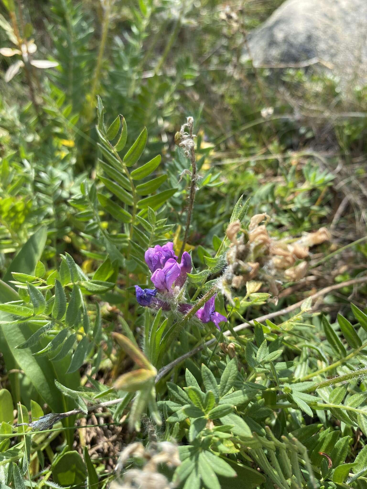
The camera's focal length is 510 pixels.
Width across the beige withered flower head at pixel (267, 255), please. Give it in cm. Somewhere near 2.9 centimetres.
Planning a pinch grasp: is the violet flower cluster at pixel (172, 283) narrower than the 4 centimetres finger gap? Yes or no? Yes.
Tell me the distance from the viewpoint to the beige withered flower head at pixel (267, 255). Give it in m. It's about 0.180 metres away.
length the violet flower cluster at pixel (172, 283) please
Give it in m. Looks like 0.042 metres.
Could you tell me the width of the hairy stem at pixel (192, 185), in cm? About 0.2 centimetres.
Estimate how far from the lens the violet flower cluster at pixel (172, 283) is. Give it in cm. I'd say 20.2 centimetres.
